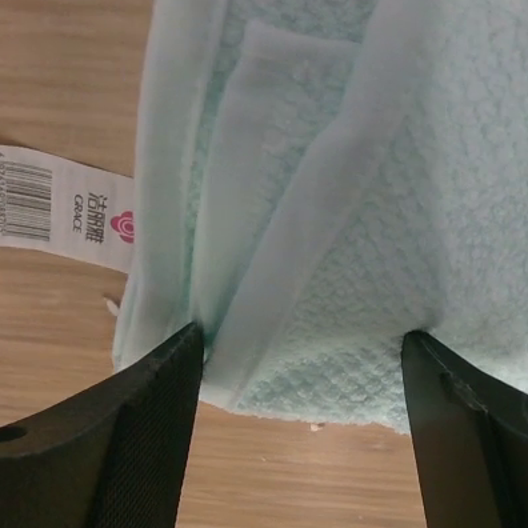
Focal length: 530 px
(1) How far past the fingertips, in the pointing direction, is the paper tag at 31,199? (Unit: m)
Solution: About 0.020 metres
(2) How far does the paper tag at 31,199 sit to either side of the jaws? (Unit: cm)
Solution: Left: 7.0 centimetres
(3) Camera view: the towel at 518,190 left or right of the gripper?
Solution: Right
